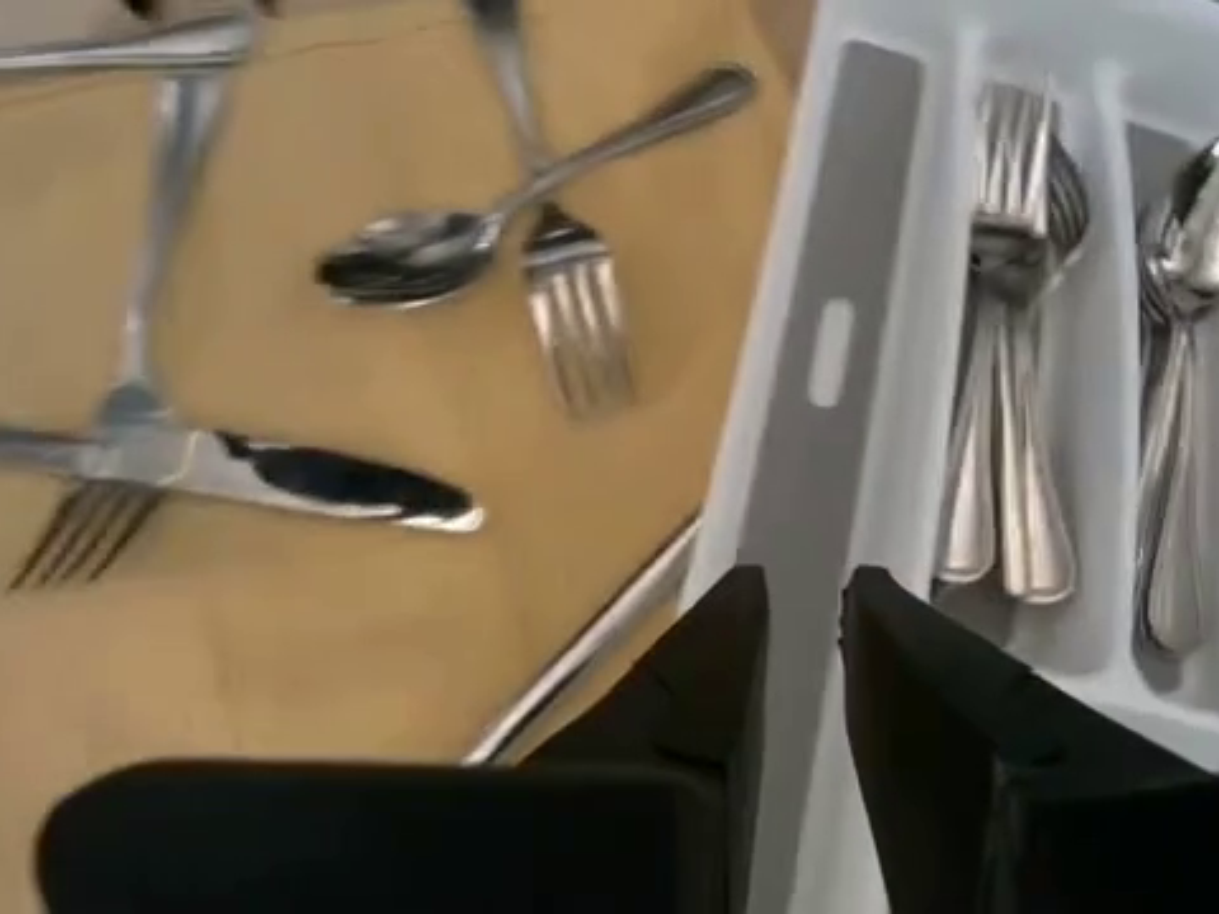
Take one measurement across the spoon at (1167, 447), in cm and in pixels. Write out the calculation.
Actual size ≈ 17.9 cm
Opposite edges: (1142, 630), (1211, 140)
Apparent size = √((1211 − 1142)² + (630 − 140)²) = 495 px
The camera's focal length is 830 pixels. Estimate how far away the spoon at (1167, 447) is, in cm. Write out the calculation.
Distance from the camera = focal length × actual size ÷ apparent size = 830 × 17.9 ÷ 495 = 30.0 cm
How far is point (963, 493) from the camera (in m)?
0.250
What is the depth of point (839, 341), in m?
0.289
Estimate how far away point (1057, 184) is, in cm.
29.5
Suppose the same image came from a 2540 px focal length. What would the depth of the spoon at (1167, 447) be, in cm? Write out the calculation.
Distance from the camera = focal length × actual size ÷ apparent size = 2540 × 17.9 ÷ 495 = 91.9 cm
